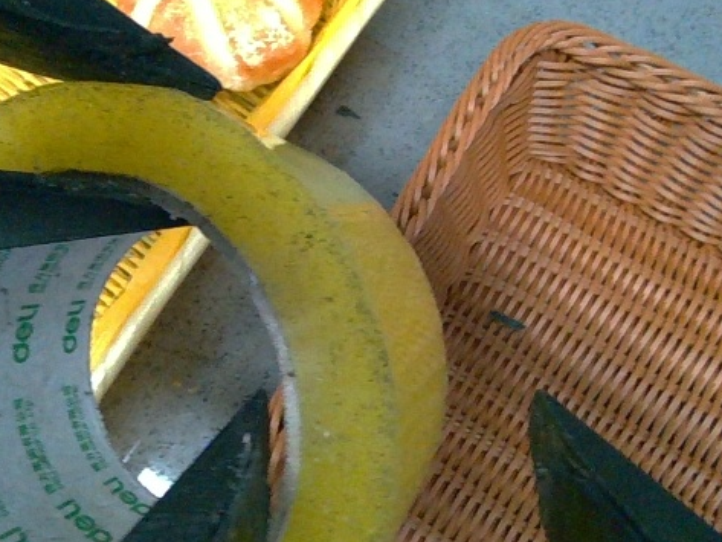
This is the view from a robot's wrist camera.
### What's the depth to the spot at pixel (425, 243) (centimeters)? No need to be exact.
25 cm

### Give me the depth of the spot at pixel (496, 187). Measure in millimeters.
290 mm

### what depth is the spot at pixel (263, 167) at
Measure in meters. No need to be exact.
0.09 m

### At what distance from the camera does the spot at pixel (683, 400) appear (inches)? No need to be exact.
11 in

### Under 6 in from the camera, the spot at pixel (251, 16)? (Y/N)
N

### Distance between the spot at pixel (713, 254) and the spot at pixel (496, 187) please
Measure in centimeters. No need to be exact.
11 cm

